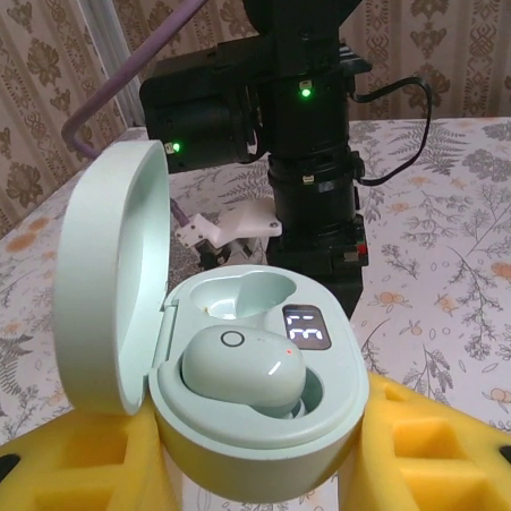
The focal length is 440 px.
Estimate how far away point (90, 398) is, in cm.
6.5
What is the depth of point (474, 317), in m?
0.36
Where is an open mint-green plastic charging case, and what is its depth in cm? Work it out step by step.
Pixel: (248, 461)
Edge pixels: (62, 226), (337, 467)
Apparent span = √((337 - 62)² + (467 - 226)²) = 366 px
True span ≈ 5.7 cm
Distance = focal length · true span / apparent span = 440 · 5.7 / 366 = 6.9 cm
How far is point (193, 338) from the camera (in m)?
0.08
